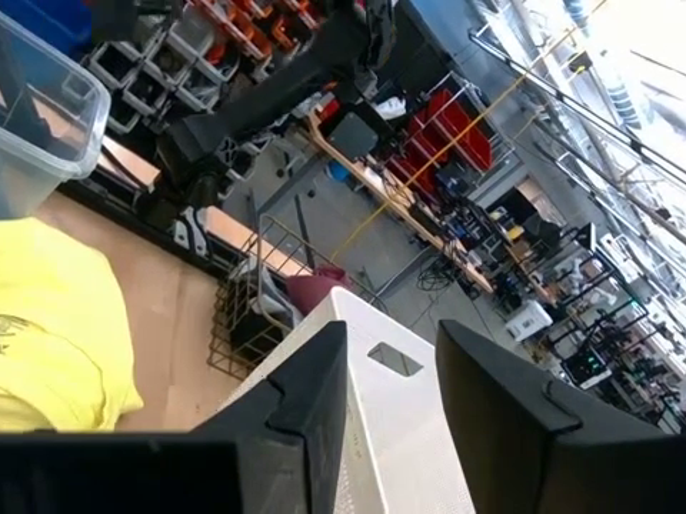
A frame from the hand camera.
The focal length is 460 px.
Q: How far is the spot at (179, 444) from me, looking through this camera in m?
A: The spot at (179, 444) sits about 0.03 m away.
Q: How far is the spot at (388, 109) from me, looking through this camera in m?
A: The spot at (388, 109) sits about 4.84 m away.
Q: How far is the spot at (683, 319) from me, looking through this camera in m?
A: The spot at (683, 319) sits about 4.70 m away.
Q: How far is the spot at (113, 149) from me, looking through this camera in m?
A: The spot at (113, 149) sits about 0.70 m away.
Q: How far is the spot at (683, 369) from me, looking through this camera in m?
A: The spot at (683, 369) sits about 4.65 m away.
